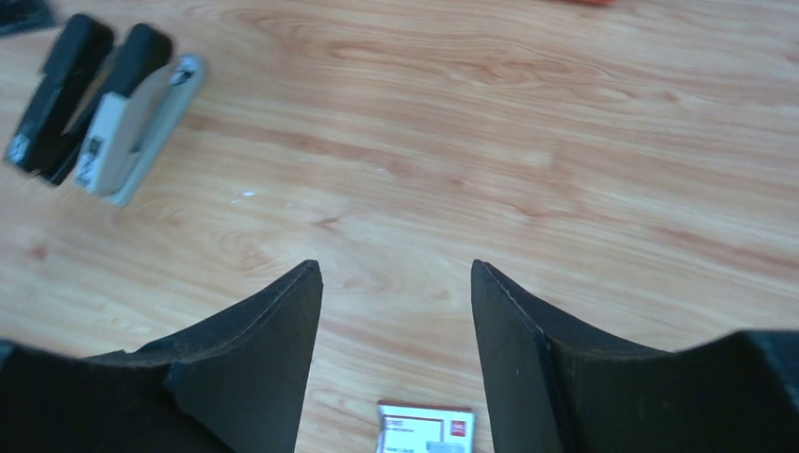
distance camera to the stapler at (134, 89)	32.0 centimetres.
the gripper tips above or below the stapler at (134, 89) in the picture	Below.
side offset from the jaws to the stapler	Left 20.9 centimetres.
